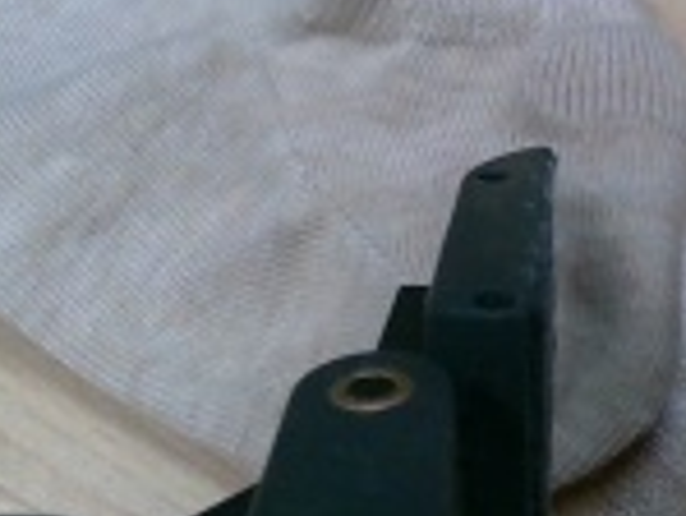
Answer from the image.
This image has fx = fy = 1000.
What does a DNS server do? Translates domain names into IP addresses
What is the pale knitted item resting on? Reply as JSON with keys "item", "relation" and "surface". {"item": "pale knitted item", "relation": "on", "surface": "light wood-look surface"}
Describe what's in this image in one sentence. A dark gripper part with a brass-coloured ringed hole is in front of a pale ribbed knit item, probably a sock, lying on a light wood-look surface.
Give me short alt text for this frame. Blurry close-up of a black gripper over a light knitted garment.
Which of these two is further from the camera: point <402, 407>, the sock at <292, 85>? The sock at <292, 85>
